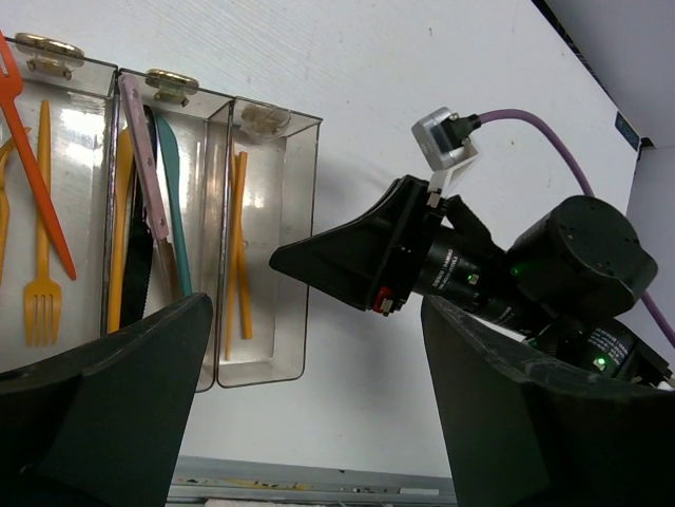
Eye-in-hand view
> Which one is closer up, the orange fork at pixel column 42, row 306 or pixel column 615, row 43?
the orange fork at pixel column 42, row 306
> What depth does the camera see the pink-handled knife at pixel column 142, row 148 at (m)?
0.289 metres
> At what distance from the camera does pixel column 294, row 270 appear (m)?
0.305 metres
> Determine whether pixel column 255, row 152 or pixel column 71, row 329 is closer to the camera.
pixel column 71, row 329
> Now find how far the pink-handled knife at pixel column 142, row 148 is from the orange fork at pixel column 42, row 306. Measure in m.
0.141 metres
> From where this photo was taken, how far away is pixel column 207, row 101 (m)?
0.319 metres
